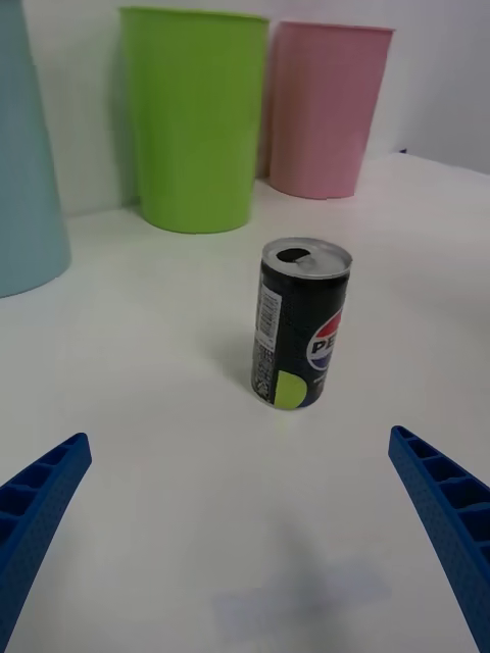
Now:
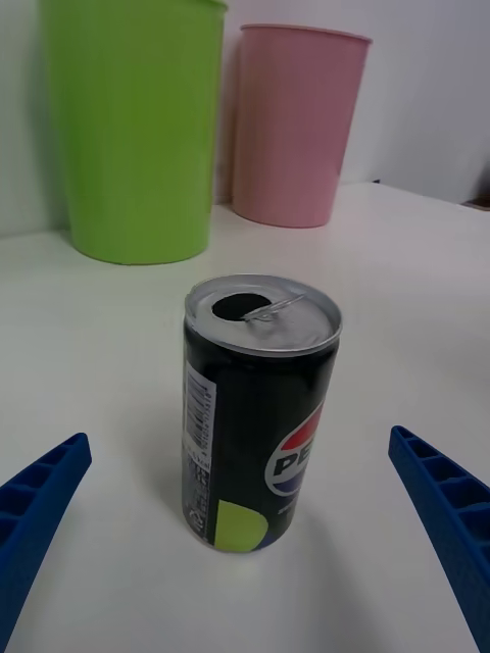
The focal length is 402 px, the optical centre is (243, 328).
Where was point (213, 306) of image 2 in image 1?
[277, 254]
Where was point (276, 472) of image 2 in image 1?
[313, 351]
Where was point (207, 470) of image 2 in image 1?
[272, 351]
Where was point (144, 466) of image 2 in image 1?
[224, 365]
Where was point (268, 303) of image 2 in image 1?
[309, 253]
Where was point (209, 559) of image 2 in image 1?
[271, 411]
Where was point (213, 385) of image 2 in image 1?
[279, 296]
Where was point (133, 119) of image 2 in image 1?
[197, 118]
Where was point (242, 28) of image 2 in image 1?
[280, 24]
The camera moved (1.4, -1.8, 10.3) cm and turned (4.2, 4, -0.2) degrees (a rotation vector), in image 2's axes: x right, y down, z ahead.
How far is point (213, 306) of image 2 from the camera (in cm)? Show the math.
In image 1: (277, 254)
Lens distortion: small
With the camera's turn undone = (277, 254) rotated by (-4.2, -4, 0.2) degrees = (249, 284)
Shift in x = 249 − 213 = 36 px
Pixels from centre = 249 − 243 = 6 px
Depth = (focal length × move right − pixels from centre × move ahead) / shift = (402 × 1.4 − 6 × 10.3) / 36 = (562.8 − 61.8) / 36 = 501 / 36 = 13.9 cm
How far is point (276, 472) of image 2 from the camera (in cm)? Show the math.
In image 1: (313, 351)
Lens distortion: small
With the camera's turn undone = (313, 351) rotated by (-4.2, -4, 0.2) degrees = (285, 381)
Shift in y = 381 − 472 = -91 px
Pixels from centre = 381 − 328 = 53 px
Depth = (focal length × move down − pixels from centre × move ahead) / shift = (402 × (-1.8) − 53 × 10.3) / (-91) = (-723.6 − 545.9) / (-91) = -1269.5 / (-91) = 14.0 cm
